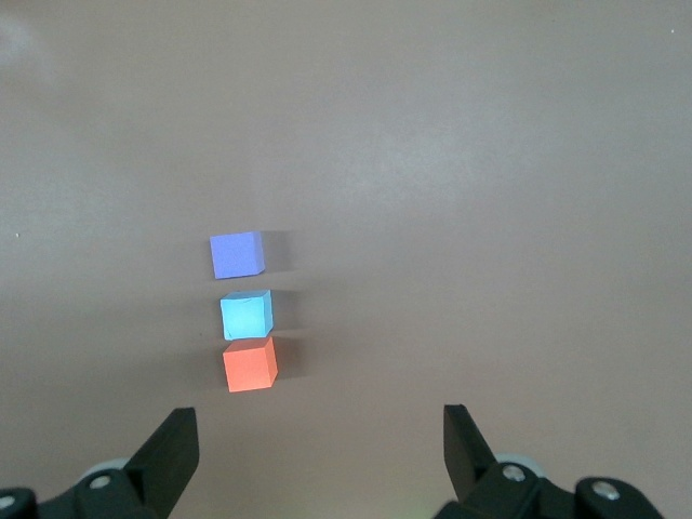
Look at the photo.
point x=396, y=361 camera depth - 66.7 cm
point x=560, y=378 distance to camera - 67.0 cm
point x=310, y=431 distance to camera - 68.2 cm
